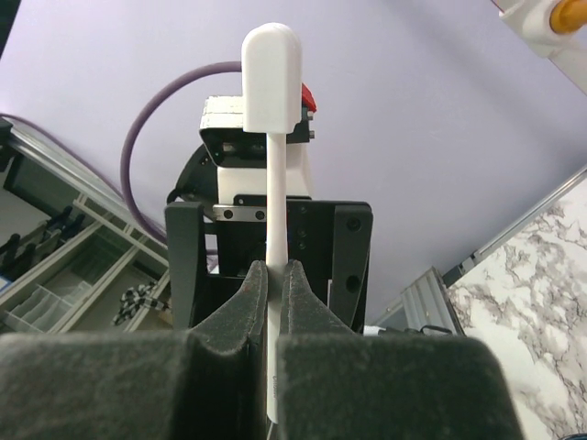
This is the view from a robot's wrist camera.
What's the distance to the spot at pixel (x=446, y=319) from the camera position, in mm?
638 mm
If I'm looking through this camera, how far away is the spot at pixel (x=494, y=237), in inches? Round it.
27 in
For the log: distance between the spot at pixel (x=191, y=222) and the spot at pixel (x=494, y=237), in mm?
661 mm
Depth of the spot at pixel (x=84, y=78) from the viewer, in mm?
643 mm
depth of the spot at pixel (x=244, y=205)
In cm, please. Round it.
23 cm
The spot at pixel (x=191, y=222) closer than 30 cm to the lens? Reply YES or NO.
YES
